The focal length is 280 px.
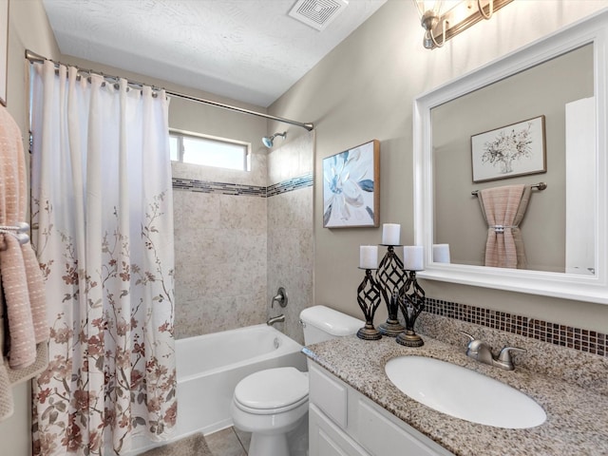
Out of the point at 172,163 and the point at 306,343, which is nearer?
the point at 306,343

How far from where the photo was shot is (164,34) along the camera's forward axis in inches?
70.2

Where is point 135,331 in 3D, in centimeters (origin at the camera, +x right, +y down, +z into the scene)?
(-96, 59, 158)

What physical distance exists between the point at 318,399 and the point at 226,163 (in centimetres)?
213

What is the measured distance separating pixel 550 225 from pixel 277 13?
172 cm

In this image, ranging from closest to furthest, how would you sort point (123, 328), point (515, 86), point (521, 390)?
1. point (521, 390)
2. point (515, 86)
3. point (123, 328)

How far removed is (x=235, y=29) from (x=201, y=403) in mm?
2387

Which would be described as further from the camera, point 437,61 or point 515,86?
point 437,61

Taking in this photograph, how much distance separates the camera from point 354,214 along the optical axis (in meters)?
1.67

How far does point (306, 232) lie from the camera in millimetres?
2154

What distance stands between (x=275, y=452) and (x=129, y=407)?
0.82 meters

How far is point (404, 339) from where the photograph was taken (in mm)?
1151

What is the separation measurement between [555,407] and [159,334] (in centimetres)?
171

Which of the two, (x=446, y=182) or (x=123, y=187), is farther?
(x=123, y=187)

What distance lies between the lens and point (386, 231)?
4.30 feet

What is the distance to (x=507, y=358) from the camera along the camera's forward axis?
0.95 m

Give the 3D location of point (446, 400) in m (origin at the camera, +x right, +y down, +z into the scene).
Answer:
(0.50, 0.61, 0.97)

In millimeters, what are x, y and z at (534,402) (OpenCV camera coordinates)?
(651, 493, 782)

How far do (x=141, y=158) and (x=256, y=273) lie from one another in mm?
1431

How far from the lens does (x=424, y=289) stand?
1.30 metres

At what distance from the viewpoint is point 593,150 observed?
852 millimetres

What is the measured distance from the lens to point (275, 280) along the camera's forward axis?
2568 mm

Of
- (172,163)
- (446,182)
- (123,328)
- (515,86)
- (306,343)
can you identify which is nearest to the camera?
(515,86)
